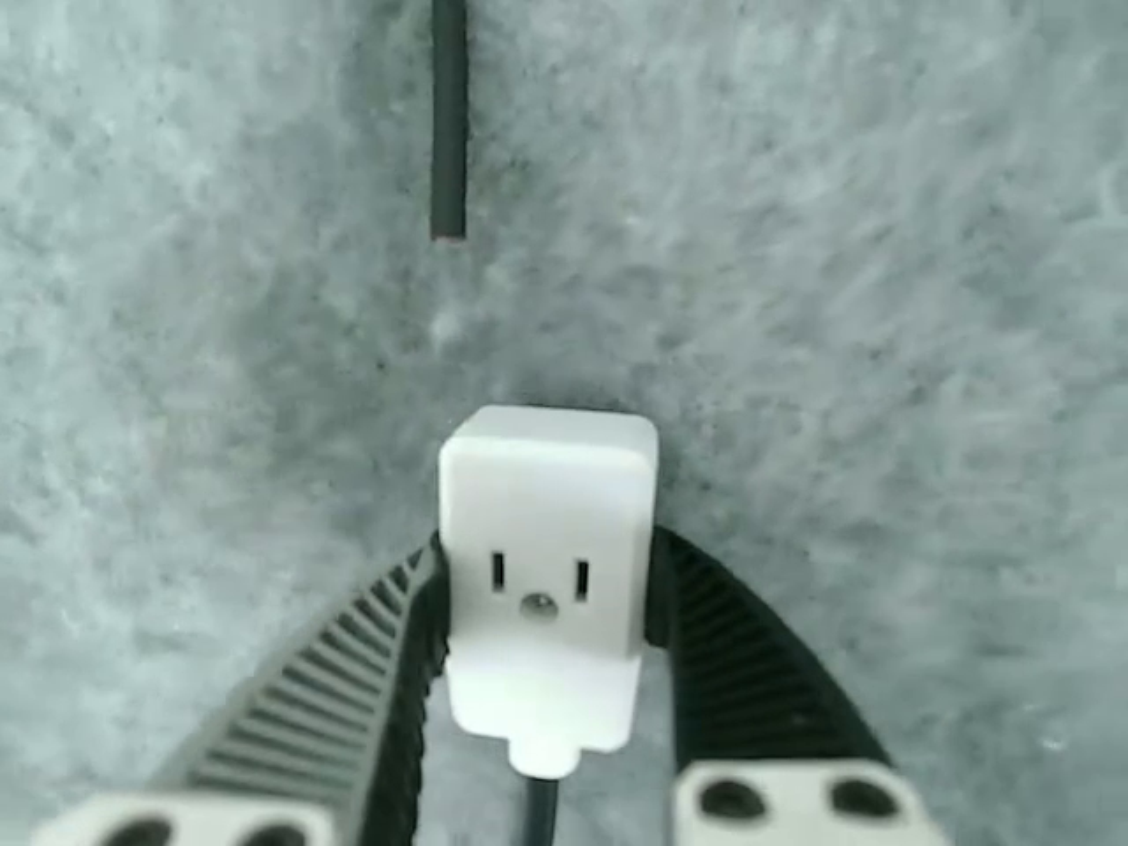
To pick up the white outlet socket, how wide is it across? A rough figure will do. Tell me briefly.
Something like 28mm.
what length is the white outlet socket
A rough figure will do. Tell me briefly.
Looks like 58mm.
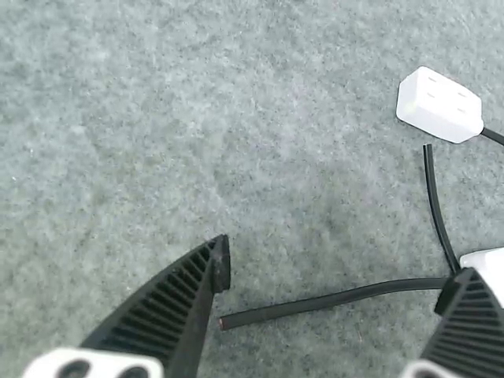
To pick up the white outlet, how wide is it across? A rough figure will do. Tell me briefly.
Something like 34mm.
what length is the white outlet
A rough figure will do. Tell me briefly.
Looks like 55mm.
